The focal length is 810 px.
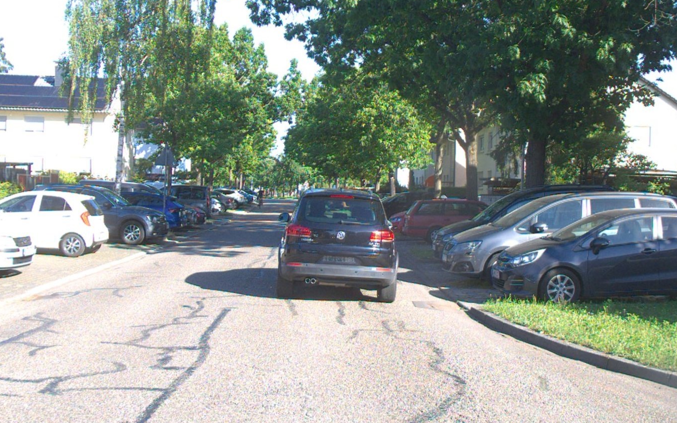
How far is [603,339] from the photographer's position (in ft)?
29.1

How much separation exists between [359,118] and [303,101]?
6.28 m

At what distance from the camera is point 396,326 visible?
10.1 meters

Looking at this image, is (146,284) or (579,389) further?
(146,284)

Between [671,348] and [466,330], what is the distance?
8.16 ft

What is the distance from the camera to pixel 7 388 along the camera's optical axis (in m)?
6.45

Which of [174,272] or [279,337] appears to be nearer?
[279,337]

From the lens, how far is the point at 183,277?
15.6 m

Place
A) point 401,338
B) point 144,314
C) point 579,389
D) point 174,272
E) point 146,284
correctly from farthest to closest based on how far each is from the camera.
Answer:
point 174,272 > point 146,284 > point 144,314 > point 401,338 > point 579,389

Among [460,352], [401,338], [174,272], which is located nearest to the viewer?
[460,352]

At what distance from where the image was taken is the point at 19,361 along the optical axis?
7.60 meters

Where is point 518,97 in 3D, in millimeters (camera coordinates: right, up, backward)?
(4199, 2536, -18814)

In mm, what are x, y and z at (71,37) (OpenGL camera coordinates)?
(-8385, 5224, -25360)

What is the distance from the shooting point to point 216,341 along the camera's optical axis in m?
8.59

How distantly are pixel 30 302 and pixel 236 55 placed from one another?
45278mm

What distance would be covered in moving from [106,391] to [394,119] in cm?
4620

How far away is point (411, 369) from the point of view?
24.4 feet

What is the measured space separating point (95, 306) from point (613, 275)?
7749mm

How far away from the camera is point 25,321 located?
1031 centimetres

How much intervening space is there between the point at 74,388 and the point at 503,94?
1667 centimetres

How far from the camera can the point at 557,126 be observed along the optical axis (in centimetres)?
2043

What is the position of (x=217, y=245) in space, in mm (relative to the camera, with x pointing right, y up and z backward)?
(-3722, -1006, -24949)

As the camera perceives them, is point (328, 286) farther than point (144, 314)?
Yes
